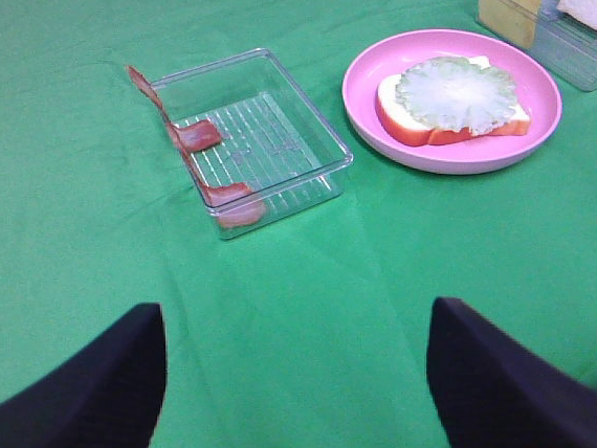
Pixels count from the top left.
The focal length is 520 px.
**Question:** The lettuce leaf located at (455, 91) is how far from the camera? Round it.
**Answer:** 52 cm

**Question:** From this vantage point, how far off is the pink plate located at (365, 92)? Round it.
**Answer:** 55 cm

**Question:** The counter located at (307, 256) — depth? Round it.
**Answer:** 43 cm

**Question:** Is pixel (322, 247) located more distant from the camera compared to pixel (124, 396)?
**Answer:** yep

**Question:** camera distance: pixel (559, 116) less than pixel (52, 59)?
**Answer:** yep

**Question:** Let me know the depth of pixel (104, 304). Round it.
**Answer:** 41 cm

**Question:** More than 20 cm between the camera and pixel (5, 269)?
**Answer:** yep

